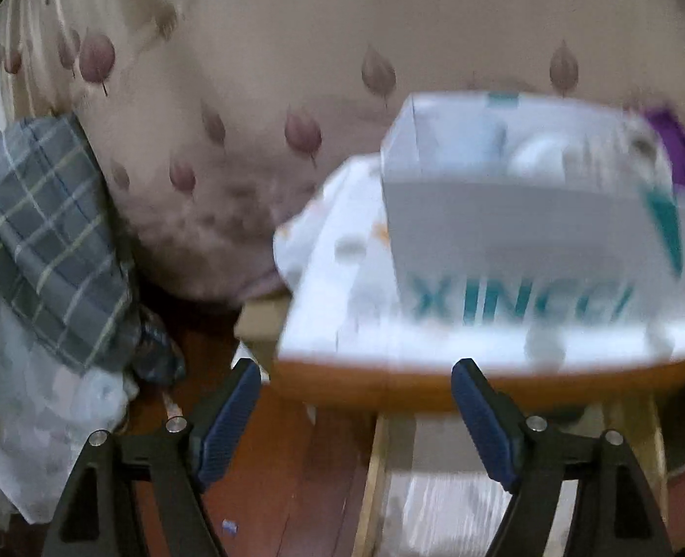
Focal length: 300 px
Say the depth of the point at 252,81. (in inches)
15.5 inches
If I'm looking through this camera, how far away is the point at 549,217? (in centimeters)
12.3 centimeters
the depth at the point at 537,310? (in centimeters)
16.8 centimeters
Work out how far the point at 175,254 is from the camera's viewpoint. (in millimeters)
671 millimeters
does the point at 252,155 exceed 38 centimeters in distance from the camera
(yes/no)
yes
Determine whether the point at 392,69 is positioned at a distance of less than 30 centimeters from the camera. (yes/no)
no
